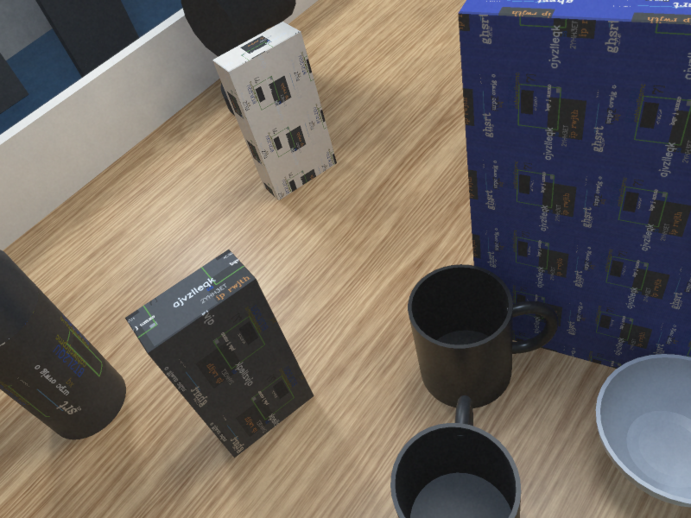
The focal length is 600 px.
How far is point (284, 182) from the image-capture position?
71.4 centimetres

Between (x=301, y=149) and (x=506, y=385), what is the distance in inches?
14.04

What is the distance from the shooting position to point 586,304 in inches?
18.03

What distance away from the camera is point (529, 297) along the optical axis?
0.48m

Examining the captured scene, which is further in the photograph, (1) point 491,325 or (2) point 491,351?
(1) point 491,325

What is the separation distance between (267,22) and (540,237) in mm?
502

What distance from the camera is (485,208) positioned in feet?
1.41

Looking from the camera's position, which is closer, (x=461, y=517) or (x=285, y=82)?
(x=461, y=517)

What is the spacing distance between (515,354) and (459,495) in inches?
5.31

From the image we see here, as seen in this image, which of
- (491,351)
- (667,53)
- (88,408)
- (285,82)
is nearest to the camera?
(667,53)

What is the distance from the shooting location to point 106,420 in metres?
0.56

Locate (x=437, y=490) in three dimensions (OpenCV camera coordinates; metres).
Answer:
(0.071, 0.178, 0.464)

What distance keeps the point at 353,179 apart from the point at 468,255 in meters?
0.18

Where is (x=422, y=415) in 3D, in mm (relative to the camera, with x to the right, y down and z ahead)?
(65, 132, 511)

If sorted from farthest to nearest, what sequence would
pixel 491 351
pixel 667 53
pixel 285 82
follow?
pixel 285 82, pixel 491 351, pixel 667 53

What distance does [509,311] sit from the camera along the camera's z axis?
0.45 meters

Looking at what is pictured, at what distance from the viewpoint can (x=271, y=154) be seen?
68.0 cm

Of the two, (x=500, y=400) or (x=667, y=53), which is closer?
(x=667, y=53)

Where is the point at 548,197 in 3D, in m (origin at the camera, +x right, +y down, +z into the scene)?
(0.132, -0.040, 0.395)

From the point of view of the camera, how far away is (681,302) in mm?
413

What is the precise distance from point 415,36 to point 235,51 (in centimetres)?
38.1

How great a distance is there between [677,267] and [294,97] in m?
0.42

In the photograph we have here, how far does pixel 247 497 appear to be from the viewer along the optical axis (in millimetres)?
495
